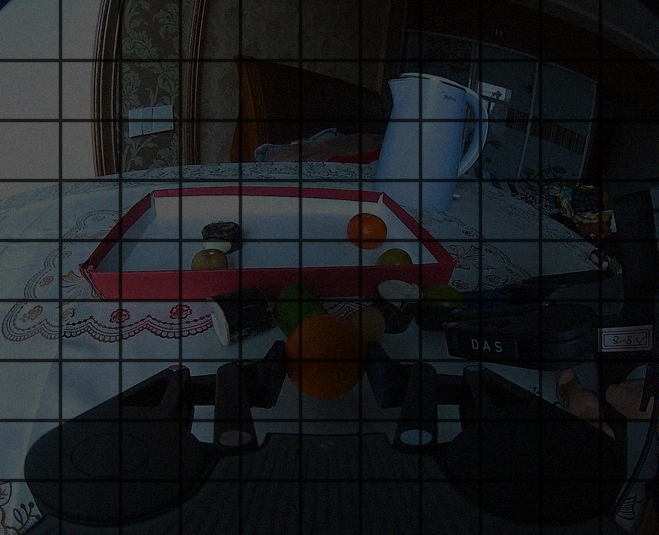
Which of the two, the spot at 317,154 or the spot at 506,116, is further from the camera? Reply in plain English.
I'd go with the spot at 506,116.
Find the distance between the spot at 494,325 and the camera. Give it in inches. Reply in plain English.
I'd estimate 6.0in.
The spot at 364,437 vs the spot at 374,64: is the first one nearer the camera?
Yes.
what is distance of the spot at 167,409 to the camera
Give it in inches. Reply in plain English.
It's about 2.7in away.
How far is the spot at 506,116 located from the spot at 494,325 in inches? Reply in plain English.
About 147.3in apart.
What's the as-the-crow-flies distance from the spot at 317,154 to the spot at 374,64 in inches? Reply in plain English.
Around 71.0in, point to point.
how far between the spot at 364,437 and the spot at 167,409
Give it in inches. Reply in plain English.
About 2.0in apart.
